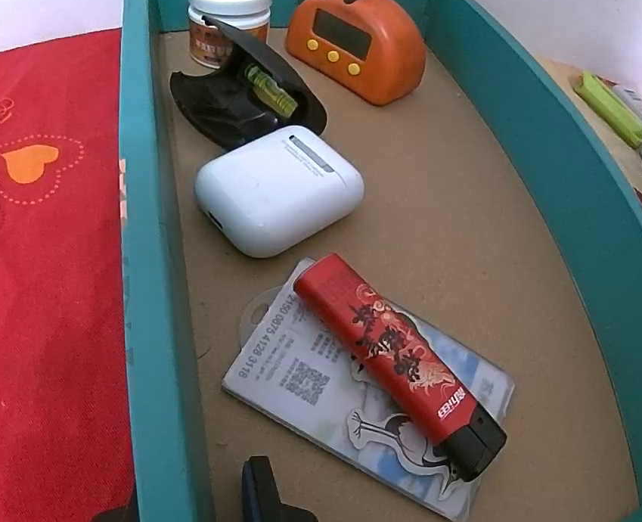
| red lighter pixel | (399, 355) |
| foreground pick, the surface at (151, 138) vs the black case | the surface at (151, 138) |
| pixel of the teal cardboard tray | (581, 169) |
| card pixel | (286, 374) |
